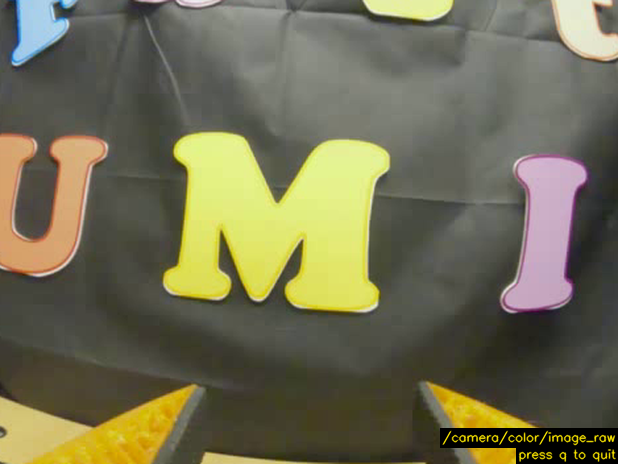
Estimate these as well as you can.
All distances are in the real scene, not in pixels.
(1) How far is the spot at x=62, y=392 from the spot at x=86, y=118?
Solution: Around 60.0cm
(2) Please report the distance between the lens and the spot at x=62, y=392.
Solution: Around 67.7cm
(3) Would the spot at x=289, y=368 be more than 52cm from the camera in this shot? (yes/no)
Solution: Yes
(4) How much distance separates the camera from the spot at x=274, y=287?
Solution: Around 68.1cm
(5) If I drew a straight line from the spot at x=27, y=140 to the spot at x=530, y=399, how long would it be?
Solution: Around 112.4cm
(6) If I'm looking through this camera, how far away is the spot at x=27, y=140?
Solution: Around 69.9cm
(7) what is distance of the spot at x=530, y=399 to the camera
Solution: Around 66.4cm
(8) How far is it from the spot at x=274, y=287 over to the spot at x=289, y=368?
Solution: Around 15.4cm
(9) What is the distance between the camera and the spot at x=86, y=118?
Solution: Around 69.8cm
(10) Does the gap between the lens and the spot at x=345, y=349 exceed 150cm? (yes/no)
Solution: No
